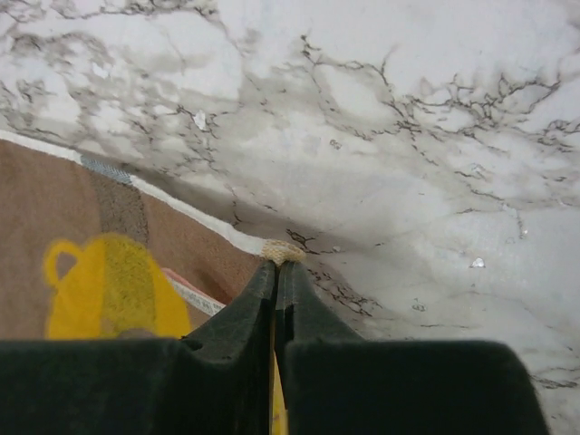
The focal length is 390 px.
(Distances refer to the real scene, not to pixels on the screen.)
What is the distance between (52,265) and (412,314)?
0.816 feet

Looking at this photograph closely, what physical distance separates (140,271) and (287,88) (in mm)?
154

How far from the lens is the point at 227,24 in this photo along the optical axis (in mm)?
254

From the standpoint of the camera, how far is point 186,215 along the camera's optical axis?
0.250m

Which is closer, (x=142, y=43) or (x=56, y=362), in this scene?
(x=56, y=362)

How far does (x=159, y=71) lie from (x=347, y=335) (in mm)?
244

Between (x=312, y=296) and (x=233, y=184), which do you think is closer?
(x=312, y=296)

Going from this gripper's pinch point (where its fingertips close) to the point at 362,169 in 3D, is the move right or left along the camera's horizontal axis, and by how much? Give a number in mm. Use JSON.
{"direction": "right", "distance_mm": 46}

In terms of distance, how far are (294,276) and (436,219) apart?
13.1 cm

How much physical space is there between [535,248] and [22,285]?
34.0cm

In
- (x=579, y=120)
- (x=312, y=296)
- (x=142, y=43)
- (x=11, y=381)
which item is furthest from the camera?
(x=142, y=43)

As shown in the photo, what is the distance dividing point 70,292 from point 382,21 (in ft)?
0.900

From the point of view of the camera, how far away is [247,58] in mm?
250

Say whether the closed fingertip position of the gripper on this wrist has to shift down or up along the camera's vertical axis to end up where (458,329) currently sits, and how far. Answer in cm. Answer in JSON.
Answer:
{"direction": "down", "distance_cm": 4.4}

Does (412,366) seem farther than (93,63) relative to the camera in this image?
No

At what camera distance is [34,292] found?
0.286m

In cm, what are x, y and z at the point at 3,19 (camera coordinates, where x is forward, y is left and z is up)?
(29.8, 21.5, 14.8)

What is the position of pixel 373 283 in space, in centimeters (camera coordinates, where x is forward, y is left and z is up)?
(22.9, -4.9, -3.9)

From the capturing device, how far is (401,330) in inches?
8.85

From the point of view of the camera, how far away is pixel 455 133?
0.721ft

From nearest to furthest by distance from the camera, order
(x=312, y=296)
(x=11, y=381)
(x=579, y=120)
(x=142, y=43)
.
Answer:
(x=11, y=381) < (x=312, y=296) < (x=579, y=120) < (x=142, y=43)

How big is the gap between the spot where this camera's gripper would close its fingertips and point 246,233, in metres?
0.104

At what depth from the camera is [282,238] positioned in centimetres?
24.3

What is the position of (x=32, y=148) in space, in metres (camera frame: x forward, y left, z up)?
(0.285, 0.185, 0.050)

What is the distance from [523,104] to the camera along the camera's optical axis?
21.1 cm

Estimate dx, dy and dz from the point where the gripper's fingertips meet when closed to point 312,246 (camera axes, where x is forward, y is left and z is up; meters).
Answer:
(0.089, -0.016, 0.001)

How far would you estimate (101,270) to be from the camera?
27.3 cm
